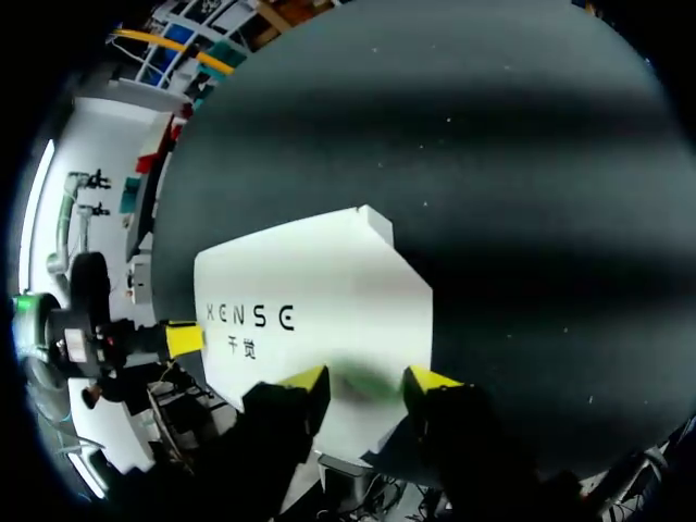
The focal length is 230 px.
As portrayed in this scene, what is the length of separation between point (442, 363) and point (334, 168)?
6.53 inches

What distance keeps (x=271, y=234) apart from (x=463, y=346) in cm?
15.1

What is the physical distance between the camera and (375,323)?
0.122m

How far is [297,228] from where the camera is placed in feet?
0.466

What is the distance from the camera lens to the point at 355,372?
126 mm

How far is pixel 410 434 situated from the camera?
0.139 m

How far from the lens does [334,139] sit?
0.169m

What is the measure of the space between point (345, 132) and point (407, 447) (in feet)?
0.861

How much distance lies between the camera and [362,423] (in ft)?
0.413

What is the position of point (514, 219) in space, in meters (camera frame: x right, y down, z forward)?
(0.092, -0.036, 0.113)

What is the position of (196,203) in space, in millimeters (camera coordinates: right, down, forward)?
(-281, -125, 293)

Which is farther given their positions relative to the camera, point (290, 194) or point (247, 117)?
point (247, 117)

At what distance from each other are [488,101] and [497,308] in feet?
0.495

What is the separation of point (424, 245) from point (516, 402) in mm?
124

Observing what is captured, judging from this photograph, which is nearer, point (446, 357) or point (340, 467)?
point (446, 357)

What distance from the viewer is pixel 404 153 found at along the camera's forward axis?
0.143 meters

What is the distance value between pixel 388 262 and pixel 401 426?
0.401ft

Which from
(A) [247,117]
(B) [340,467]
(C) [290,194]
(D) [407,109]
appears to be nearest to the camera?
(D) [407,109]

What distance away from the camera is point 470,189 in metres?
0.125

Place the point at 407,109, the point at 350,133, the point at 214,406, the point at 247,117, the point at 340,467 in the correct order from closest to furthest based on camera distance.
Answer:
the point at 407,109, the point at 350,133, the point at 247,117, the point at 340,467, the point at 214,406

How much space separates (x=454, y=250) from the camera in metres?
0.131

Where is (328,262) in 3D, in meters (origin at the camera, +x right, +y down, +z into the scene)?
(-0.020, -0.009, 0.132)

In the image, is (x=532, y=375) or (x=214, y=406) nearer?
(x=532, y=375)
